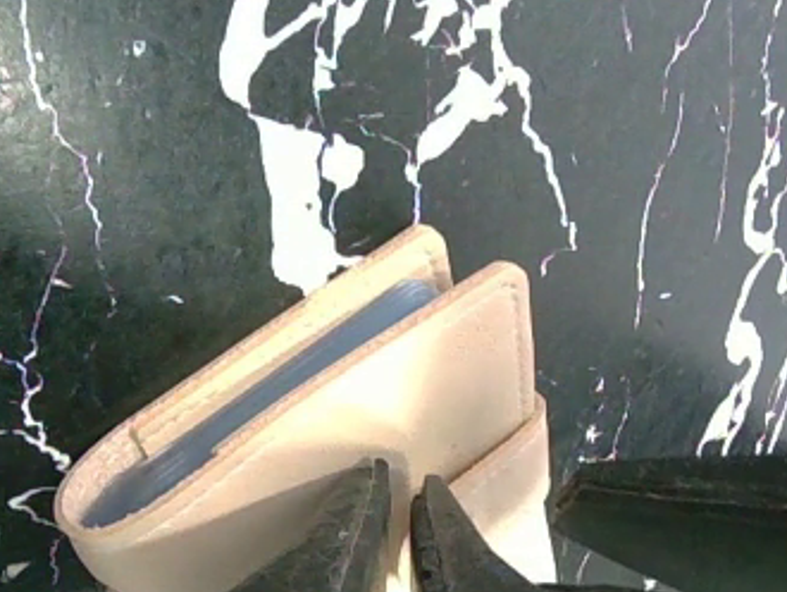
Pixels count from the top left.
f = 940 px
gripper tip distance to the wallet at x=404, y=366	2.3cm.
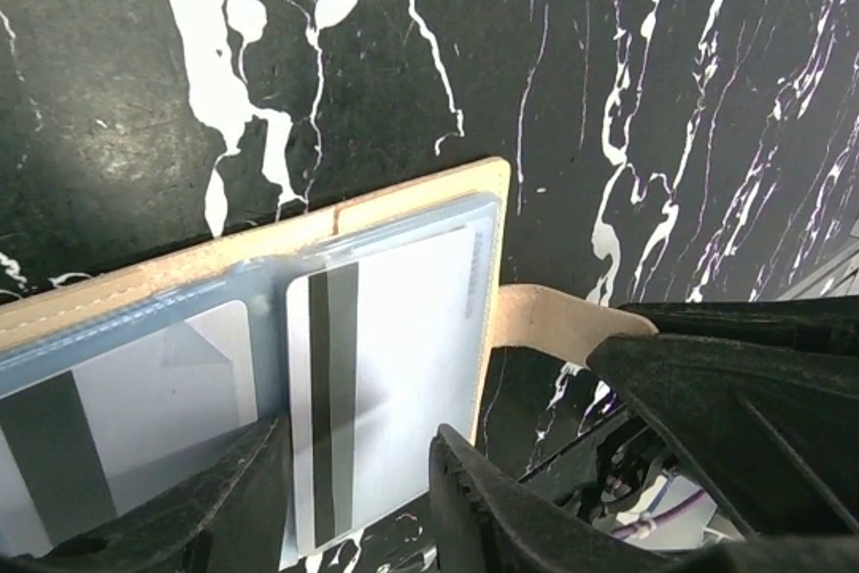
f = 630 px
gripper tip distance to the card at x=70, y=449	6.4cm.
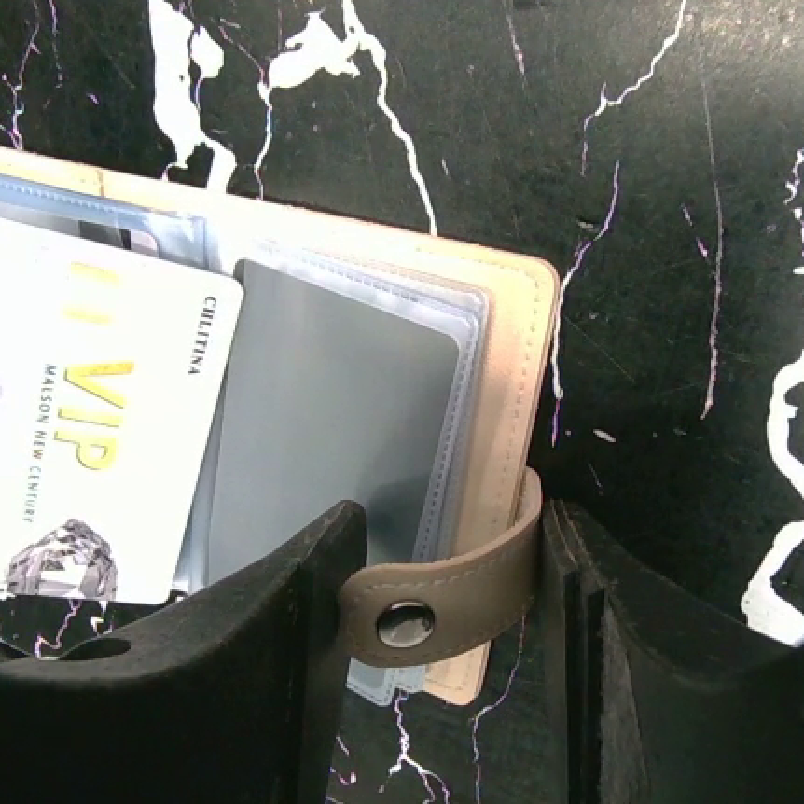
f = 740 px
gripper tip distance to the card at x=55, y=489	8.5cm.
